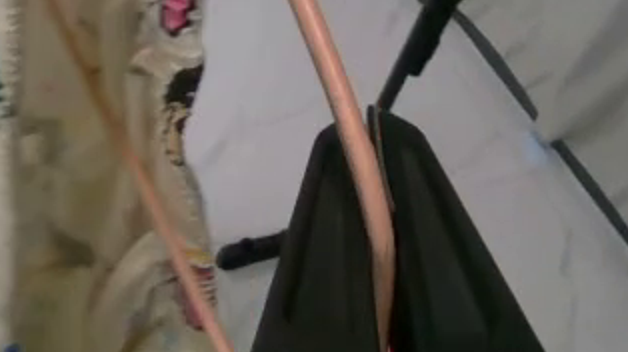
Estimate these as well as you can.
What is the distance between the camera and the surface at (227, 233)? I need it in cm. 121.6 cm from the camera.
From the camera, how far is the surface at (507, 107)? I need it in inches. Depth: 65.4 in.
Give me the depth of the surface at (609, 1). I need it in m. Its depth is about 1.406 m.
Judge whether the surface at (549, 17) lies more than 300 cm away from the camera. no
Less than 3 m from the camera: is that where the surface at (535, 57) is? yes
